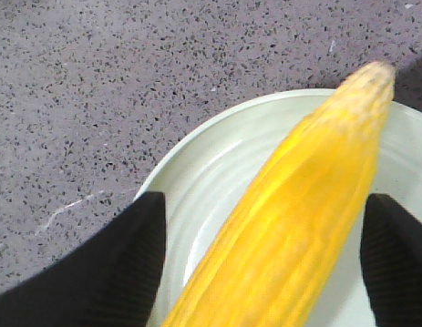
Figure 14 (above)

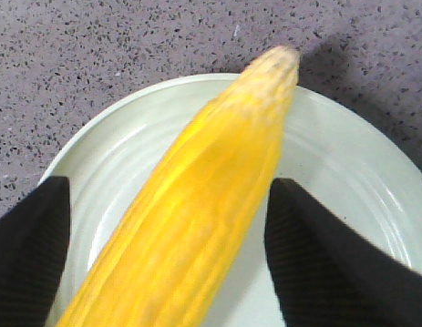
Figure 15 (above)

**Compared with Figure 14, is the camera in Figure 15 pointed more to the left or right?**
right

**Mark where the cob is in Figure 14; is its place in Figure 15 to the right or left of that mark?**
left

